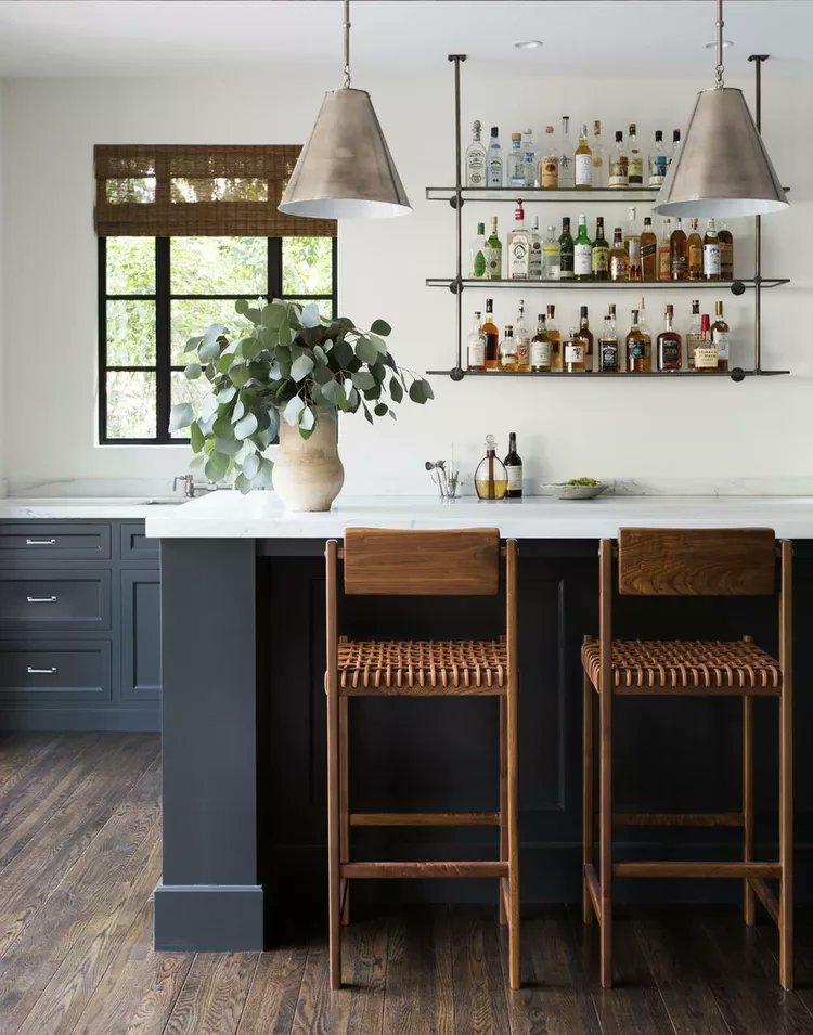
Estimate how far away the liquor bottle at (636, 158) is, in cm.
456.2
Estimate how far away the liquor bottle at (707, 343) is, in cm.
454.3
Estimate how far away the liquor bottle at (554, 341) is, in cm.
462.3
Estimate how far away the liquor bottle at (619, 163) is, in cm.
455.5
